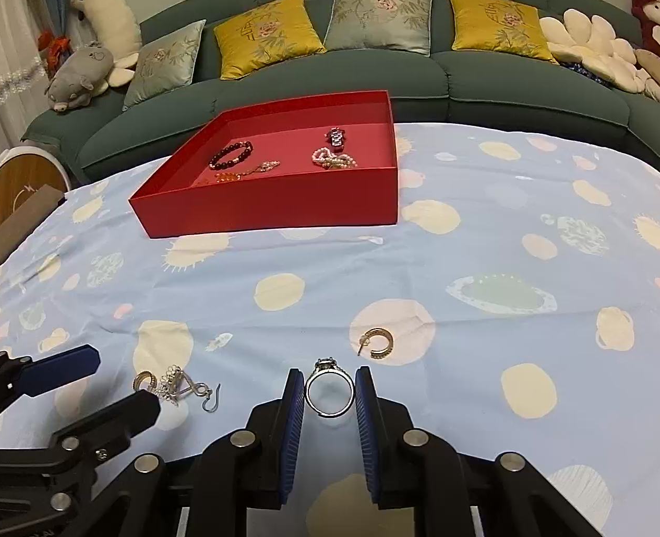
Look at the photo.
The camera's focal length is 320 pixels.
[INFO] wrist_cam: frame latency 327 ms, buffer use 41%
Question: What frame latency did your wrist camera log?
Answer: The logged frame latency was 327 ms.

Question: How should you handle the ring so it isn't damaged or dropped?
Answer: Grip the band gently but securely

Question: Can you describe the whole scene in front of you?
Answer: A ring is held upright between two dark gripper fingers above a pale blue cloth with rounded patterns, with a few other pieces of jewellery lying on the cloth. Behind them is an open red box with more jewellery inside. In the background there is a green sofa with yellow and pale patterned cushions and some plush toys.

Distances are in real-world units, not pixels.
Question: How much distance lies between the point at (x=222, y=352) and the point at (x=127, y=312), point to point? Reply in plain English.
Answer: ~10.5 centimeters

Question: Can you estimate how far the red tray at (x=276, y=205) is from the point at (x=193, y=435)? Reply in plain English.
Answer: ~17.3 centimeters

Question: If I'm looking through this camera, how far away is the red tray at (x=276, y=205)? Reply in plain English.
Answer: Its depth is about 24.4 centimeters.

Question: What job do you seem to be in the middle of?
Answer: Picking up jewellery, probably to put in the box

